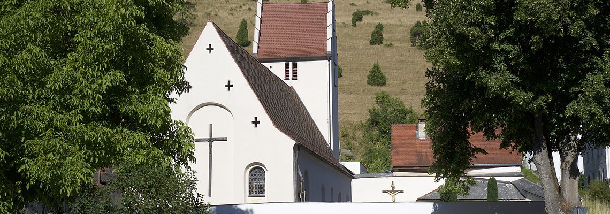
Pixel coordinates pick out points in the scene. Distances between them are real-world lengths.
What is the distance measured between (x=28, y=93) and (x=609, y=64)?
11.8 m

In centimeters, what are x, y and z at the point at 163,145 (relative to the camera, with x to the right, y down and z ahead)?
(-296, 80, 1470)

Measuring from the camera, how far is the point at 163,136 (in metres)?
14.8

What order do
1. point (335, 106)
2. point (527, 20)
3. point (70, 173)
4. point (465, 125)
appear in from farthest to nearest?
point (335, 106), point (465, 125), point (527, 20), point (70, 173)

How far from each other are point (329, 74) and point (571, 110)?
71.9ft

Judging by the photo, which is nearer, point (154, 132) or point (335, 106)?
point (154, 132)

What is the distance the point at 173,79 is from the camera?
1443 cm

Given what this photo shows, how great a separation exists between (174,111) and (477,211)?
1164cm

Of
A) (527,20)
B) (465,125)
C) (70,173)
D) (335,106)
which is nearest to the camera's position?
(70,173)

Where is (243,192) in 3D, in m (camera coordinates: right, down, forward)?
(-2.16, 3.00, 24.61)

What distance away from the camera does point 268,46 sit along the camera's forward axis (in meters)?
38.1

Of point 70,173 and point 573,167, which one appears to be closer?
point 70,173

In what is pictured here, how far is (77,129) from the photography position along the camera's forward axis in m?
12.6

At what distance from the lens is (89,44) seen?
42.2ft

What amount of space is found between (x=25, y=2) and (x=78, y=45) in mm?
1243

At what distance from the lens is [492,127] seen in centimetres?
1931

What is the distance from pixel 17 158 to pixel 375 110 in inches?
2554

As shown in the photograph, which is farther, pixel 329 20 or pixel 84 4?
pixel 329 20

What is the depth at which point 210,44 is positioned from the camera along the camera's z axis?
26.5m

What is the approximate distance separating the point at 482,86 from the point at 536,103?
1.97 meters

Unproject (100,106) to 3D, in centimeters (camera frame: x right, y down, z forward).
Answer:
(-379, 0, 1308)

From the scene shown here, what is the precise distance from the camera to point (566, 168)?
17062 mm

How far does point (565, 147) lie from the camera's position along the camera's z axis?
17406mm
